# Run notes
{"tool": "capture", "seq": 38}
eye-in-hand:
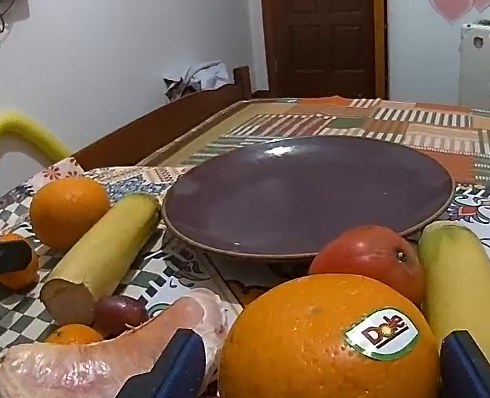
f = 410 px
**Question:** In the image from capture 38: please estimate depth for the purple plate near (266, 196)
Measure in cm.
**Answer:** 29.7 centimeters

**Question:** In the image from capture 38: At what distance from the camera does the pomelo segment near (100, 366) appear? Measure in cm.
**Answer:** 13.5 centimeters

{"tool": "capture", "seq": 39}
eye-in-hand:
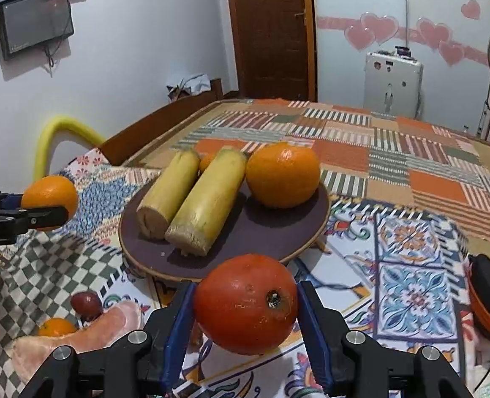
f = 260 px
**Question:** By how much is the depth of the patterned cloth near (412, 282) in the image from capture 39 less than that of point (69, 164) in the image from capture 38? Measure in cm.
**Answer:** 62.3 centimeters

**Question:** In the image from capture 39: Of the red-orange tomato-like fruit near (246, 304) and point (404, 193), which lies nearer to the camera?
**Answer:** The red-orange tomato-like fruit near (246, 304)

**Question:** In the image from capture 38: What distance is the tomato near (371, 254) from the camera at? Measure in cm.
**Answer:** 14.6 centimeters

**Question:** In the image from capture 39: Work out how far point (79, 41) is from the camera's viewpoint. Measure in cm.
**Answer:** 103.5 centimeters

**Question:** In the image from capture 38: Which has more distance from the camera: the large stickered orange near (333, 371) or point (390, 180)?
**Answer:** Point (390, 180)

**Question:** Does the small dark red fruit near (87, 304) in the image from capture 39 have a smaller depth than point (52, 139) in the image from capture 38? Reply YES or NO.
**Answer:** YES

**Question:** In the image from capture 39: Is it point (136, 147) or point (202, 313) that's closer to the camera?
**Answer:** Point (202, 313)

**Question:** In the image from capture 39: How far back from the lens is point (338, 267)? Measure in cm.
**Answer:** 18.9 centimeters

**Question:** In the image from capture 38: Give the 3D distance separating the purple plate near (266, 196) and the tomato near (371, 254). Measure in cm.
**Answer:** 15.6 centimeters

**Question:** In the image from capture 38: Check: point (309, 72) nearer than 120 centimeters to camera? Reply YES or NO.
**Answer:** NO

